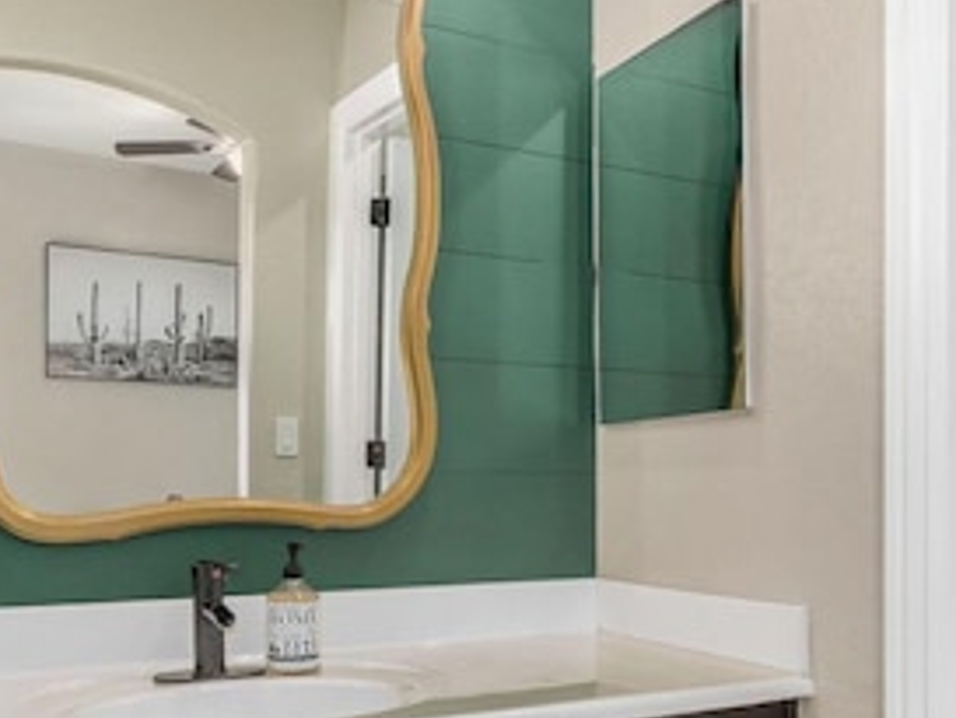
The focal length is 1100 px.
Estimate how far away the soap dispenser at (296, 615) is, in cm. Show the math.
Endpoints: (293, 540), (293, 673)
Actual span ≈ 20.8 cm
Span in pixels = 673 - 540 = 133 px
Depth = focal length × actual span / span in pixels = 1100 × 20.8 / 133 = 172.0 cm
